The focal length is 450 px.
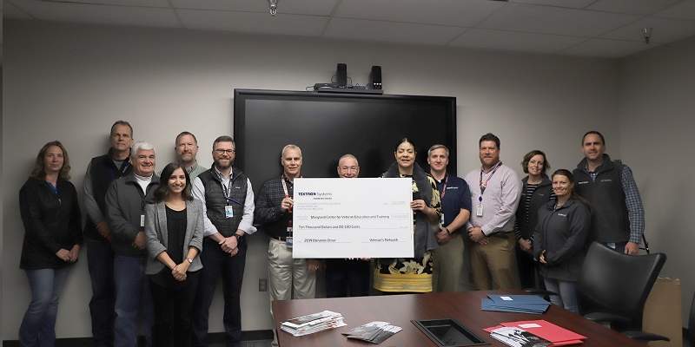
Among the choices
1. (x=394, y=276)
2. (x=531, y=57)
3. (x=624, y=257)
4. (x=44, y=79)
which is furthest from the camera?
(x=531, y=57)

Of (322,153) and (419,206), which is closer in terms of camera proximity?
(419,206)

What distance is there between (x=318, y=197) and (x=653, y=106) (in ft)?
11.9

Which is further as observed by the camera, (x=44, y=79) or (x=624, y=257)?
(x=44, y=79)

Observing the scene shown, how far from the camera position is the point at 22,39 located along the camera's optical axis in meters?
3.73

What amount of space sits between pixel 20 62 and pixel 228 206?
2.15 meters

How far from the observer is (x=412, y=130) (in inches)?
167

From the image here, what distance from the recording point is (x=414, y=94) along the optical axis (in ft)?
14.2

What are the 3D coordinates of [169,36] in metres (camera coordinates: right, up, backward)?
(-1.58, 1.22, -3.97)

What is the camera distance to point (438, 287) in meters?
3.82

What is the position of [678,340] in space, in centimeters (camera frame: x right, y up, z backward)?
(258, -130, -349)

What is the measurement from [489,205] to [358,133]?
1324 mm

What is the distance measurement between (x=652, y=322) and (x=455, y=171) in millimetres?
1956

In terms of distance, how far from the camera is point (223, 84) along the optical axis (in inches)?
159

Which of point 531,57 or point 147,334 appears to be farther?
point 531,57

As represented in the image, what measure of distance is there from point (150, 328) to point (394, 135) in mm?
2679

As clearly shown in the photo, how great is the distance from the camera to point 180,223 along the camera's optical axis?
10.2 feet

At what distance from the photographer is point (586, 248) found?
11.5 feet

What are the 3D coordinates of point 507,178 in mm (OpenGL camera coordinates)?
(1337, -40, -3736)

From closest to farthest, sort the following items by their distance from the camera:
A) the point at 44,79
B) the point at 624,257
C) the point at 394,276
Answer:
the point at 624,257 < the point at 394,276 < the point at 44,79

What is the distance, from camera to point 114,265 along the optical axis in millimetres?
3418

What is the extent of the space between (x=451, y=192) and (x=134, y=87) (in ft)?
9.44

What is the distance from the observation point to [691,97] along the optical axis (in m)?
4.11
